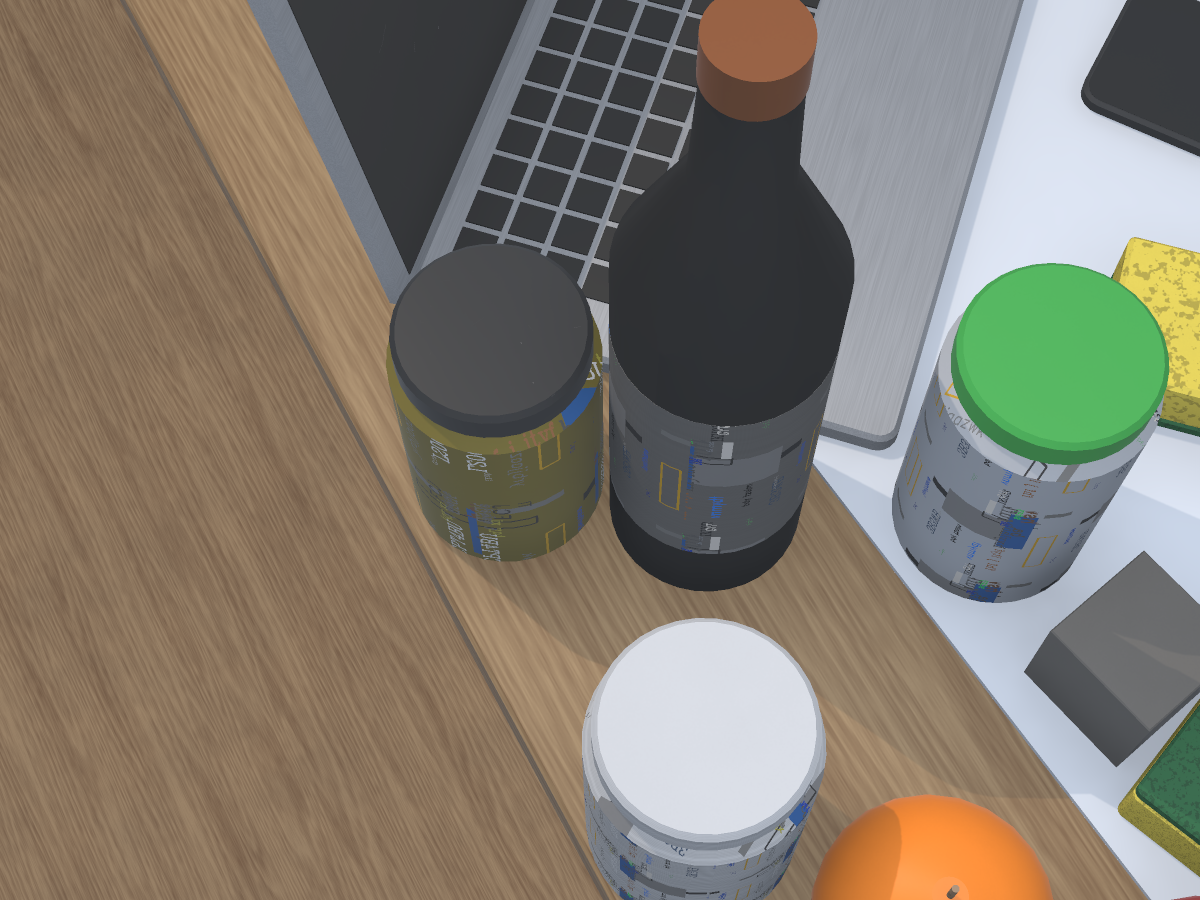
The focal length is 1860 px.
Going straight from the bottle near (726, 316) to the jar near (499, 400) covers 11 cm.
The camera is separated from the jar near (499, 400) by 62 cm.
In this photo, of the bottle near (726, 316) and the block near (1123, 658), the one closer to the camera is the bottle.
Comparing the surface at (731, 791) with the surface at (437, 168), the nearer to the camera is the surface at (731, 791).
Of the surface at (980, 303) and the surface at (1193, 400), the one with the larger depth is the surface at (1193, 400).
